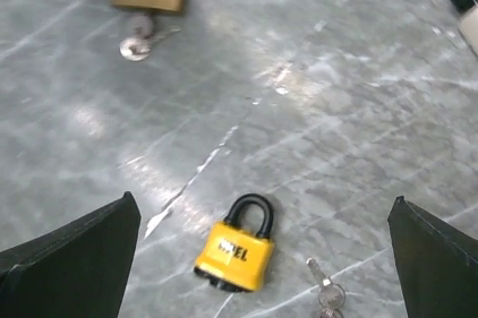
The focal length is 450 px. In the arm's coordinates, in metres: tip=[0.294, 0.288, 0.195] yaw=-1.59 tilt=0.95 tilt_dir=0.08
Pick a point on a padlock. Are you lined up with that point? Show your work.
Padlock: at (232, 259)
Where the gripper would land if lowered vertically: (306, 195)
Error right in the picture ≈ -0.048 m
Error up in the picture ≈ -0.044 m
Picture right, in the arm's axes = (cos(yaw), sin(yaw)) = (cos(-1.59), sin(-1.59)) = (-0.019, -1.000)
Picture up, in the arm's axes = (-sin(yaw), cos(yaw)) = (1.000, -0.019)
Move = error right × picture right + error up × picture up = -0.048 × (-0.019, -1.000) + (-0.044) × (1.000, -0.019) = (-0.043, 0.049) m
New position = tip + move = (0.294, 0.288) + (-0.043, 0.049) = (0.251, 0.337) m
Length of the move = √((-0.043)² + 0.049²) = 0.065 m
Lined up (within 0.02 m)? 0.065 ≥ 0.02, so no
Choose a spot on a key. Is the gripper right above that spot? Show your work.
Key: at (331, 292)
Where the gripper would land if lowered vertically: (306, 195)
Error right in the picture ≈ 0.018 m
Error up in the picture ≈ -0.070 m
Picture right, in the arm's axes = (cos(yaw), sin(yaw)) = (cos(-1.59), sin(-1.59)) = (-0.019, -1.000)
Picture up, in the arm's axes = (-sin(yaw), cos(yaw)) = (1.000, -0.019)
Move = error right × picture right + error up × picture up = 0.018 × (-0.019, -1.000) + (-0.070) × (1.000, -0.019) = (-0.070, -0.017) m
New position = tip + move = (0.294, 0.288) + (-0.070, -0.017) = (0.224, 0.271) m
Length of the move = √((-0.070)² + (-0.017)²) = 0.072 m
Lined up (within 0.02 m)? 0.072 ≥ 0.02, so no
